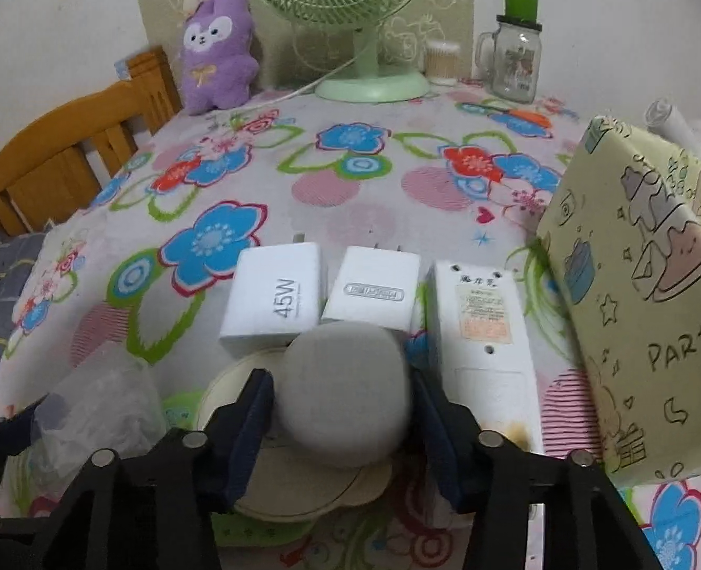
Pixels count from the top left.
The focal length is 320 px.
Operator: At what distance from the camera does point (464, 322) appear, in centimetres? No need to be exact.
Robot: 13 cm
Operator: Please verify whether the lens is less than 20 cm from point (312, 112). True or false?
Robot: false
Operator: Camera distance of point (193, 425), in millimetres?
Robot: 115 mm
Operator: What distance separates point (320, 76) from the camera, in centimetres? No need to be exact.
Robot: 48 cm
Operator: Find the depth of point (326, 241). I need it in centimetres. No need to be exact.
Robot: 20 cm
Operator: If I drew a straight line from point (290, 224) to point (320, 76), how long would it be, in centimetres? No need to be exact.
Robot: 41 cm
